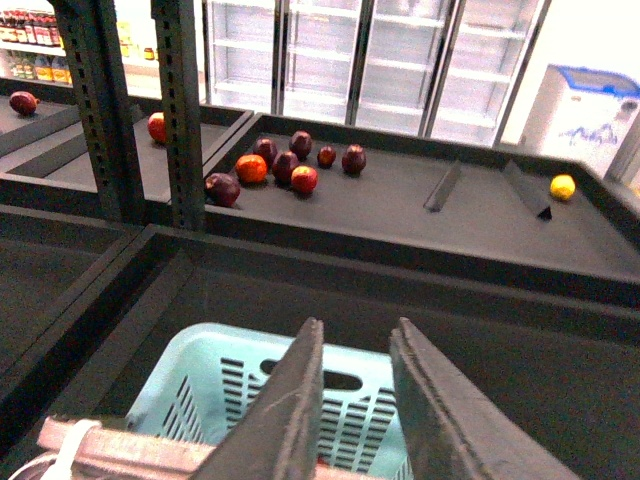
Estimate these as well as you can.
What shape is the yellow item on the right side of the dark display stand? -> Roughly round
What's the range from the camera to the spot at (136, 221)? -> 840 millimeters
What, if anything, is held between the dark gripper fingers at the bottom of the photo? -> Nothing can be seen held between the gripper fingers.
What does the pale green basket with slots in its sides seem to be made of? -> It seems to be made of plastic.
